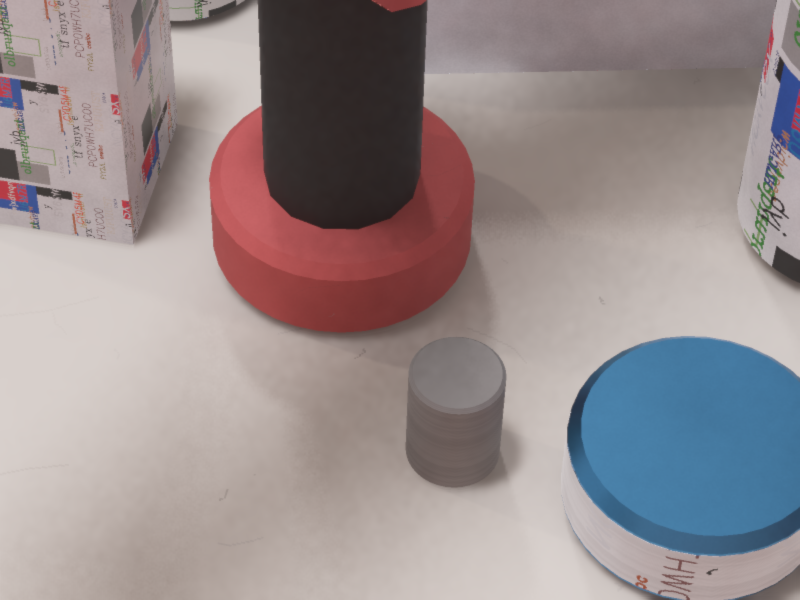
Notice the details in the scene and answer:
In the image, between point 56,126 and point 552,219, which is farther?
point 552,219

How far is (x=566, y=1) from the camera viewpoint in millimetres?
848

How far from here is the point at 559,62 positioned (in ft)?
2.86

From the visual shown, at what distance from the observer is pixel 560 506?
2.454 feet

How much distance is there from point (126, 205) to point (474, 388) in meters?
0.15

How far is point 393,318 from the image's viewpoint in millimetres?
787

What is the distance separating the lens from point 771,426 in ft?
2.38

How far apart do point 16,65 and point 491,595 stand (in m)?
0.23

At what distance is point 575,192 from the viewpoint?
0.84 metres

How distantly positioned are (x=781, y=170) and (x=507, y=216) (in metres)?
0.10

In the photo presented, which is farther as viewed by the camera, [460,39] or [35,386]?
[460,39]

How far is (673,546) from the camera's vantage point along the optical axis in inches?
27.60

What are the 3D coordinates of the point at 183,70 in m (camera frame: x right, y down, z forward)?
(-0.082, -0.086, 0.872)

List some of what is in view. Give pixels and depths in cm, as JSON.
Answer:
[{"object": "can", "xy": [687, 468], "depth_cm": 71.5}]

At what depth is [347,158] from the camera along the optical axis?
749 millimetres

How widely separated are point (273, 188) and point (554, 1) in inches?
5.52

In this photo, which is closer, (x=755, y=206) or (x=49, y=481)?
(x=49, y=481)

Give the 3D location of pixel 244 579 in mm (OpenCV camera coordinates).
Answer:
(-49, 88, 728)
